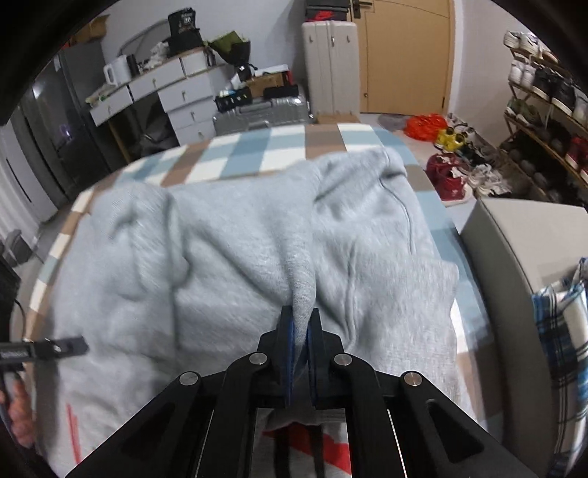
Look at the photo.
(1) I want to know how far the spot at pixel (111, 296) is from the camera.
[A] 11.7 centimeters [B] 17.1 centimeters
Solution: [A]
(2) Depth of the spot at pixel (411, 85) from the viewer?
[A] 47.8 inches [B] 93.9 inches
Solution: [A]
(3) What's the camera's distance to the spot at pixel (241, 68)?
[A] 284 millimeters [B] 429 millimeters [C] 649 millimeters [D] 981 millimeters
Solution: [D]
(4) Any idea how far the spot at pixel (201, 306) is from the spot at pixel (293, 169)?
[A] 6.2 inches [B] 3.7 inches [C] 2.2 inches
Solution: [A]
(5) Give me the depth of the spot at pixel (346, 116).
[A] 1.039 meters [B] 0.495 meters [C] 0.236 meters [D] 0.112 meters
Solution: [A]
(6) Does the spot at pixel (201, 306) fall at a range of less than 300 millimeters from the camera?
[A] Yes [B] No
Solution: [A]
